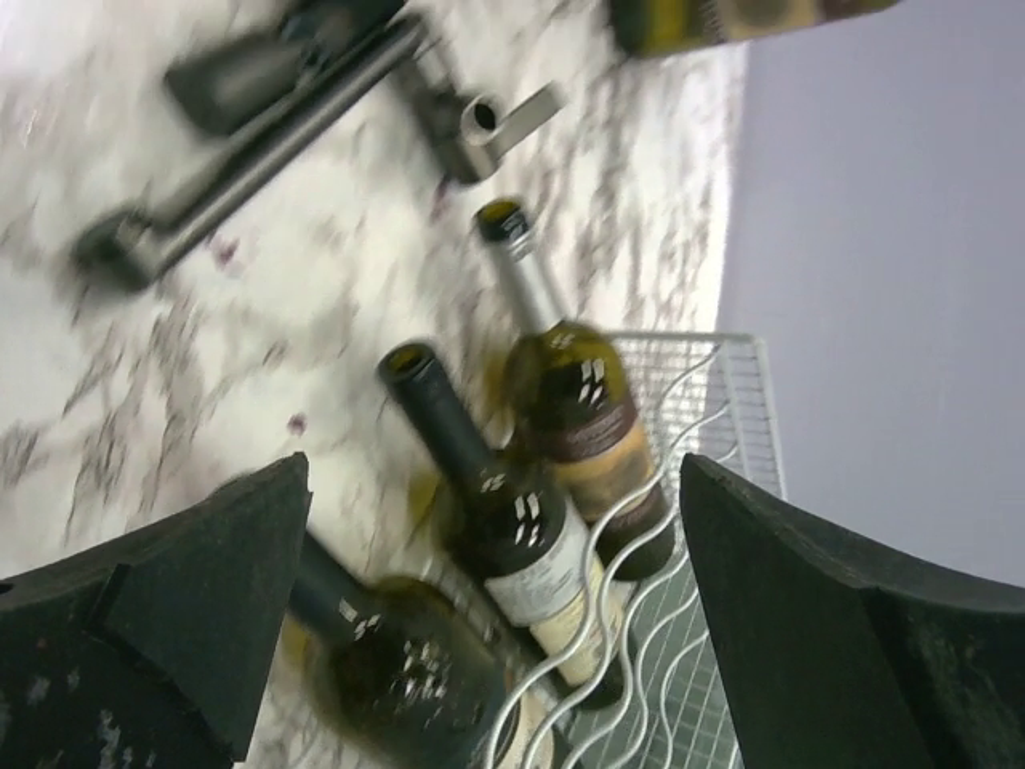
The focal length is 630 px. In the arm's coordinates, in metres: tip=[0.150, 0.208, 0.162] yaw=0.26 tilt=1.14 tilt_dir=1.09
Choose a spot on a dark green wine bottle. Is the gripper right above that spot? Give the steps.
Dark green wine bottle: pixel (410, 684)
Spot straight below the gripper: (170, 415)
Gap right in the picture ~ 0.054 m
Gap up in the picture ~ -0.115 m
Picture right, in the arm's axes = (cos(yaw), sin(yaw)) = (cos(0.26), sin(0.26)) = (0.966, 0.257)
Picture up, in the arm's axes = (-sin(yaw), cos(yaw)) = (-0.257, 0.966)
Move = gap right * picture right + gap up * picture up = 0.054 * (0.966, 0.257) + (-0.115) * (-0.257, 0.966) = (0.082, -0.097) m
New position = tip + move = (0.150, 0.208) + (0.082, -0.097) = (0.232, 0.111) m
Distance to move = sqrt(0.082**2 + (-0.097)**2) = 0.127 m
Lined up (within 0.02 m)? 0.127 >= 0.02, so no
